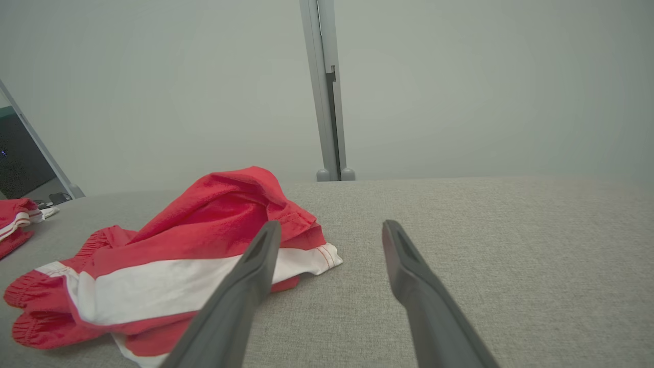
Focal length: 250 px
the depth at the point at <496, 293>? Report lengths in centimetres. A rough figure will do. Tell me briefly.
Looking through the camera, the point at <496, 293> is about 20 cm away.
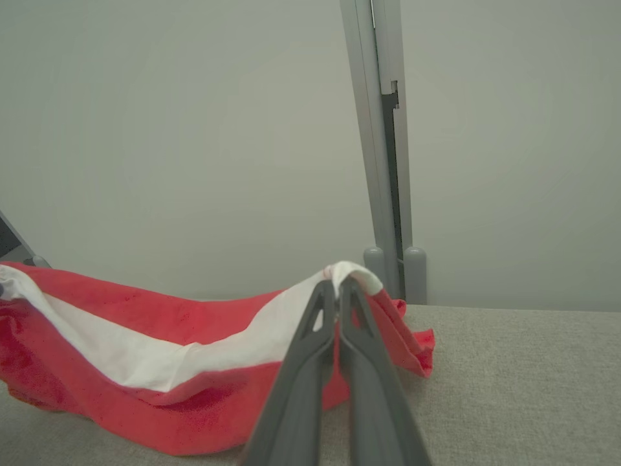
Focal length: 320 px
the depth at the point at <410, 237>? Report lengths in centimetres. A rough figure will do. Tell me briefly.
Looking through the camera, the point at <410, 237> is about 55 cm away.
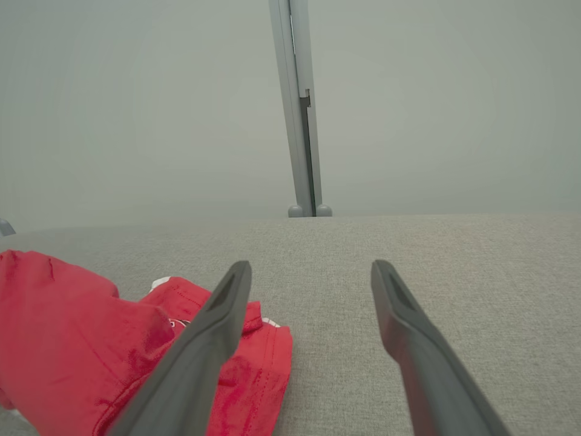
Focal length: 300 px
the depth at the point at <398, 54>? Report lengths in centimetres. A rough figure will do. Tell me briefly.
Looking through the camera, the point at <398, 54> is about 59 cm away.
